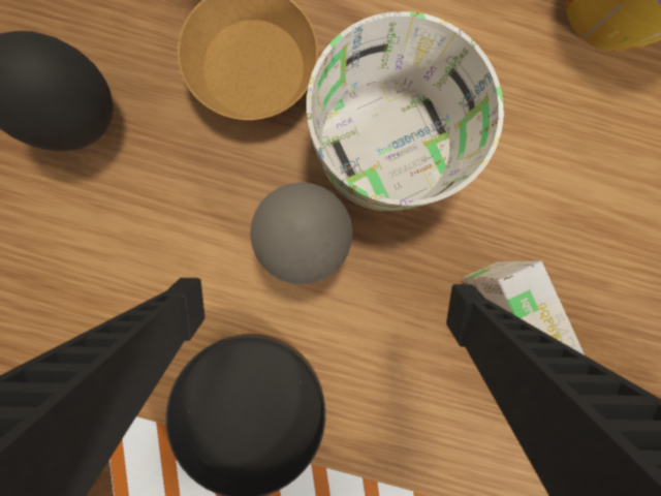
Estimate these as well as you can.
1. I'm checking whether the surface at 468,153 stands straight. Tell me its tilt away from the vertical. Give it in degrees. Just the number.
7
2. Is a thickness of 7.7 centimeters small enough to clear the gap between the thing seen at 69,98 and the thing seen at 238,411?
Yes
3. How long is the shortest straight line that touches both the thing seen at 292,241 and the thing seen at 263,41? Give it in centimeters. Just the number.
5.3
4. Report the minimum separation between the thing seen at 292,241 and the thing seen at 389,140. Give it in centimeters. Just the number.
0.6
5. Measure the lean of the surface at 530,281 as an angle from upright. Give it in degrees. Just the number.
90
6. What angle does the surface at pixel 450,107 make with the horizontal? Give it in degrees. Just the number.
82
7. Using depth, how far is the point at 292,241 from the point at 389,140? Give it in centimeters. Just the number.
12.6
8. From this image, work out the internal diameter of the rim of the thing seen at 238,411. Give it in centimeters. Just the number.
10.5
